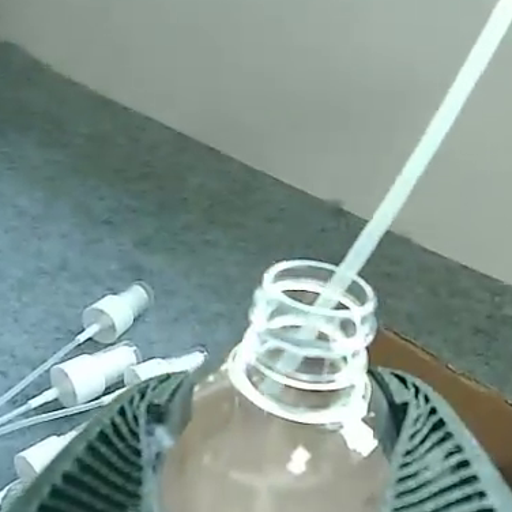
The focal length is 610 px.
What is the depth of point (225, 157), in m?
0.545
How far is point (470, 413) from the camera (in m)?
0.312
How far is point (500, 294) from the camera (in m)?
0.444
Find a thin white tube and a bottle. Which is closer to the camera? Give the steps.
Thin white tube: pixel (93, 330), depth ≈ 33.1 cm
Bottle: pixel (273, 480), depth ≈ 9.6 cm
Comparison: 9.6 < 33.1
Closer to the camera: bottle
